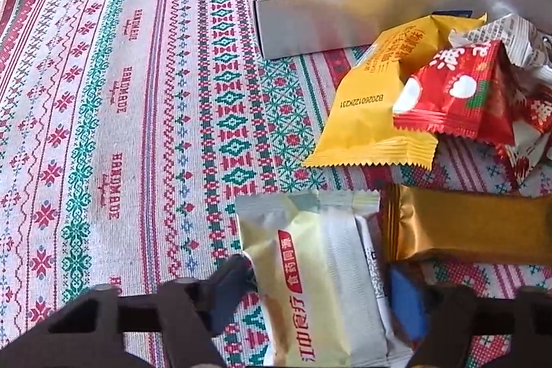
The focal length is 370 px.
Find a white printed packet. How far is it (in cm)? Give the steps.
Position in the image: (307, 244)
Edge pixels: (260, 295), (379, 272)
Size in pixels = sqrt((379 - 260)^2 + (295 - 272)^2) = 121 px
Real size: about 4.7 cm
Distance = focal length * real size / size in pixels = 370 * 4.7 / 121 = 14.4 cm
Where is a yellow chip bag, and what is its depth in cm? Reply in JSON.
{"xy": [360, 134], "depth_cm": 16.3}
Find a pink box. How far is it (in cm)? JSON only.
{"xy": [332, 18], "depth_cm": 20.5}
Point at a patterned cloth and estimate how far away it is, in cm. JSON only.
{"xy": [123, 104], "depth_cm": 20.6}
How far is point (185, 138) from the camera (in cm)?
19.5
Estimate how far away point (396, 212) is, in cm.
16.7
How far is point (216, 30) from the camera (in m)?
0.240
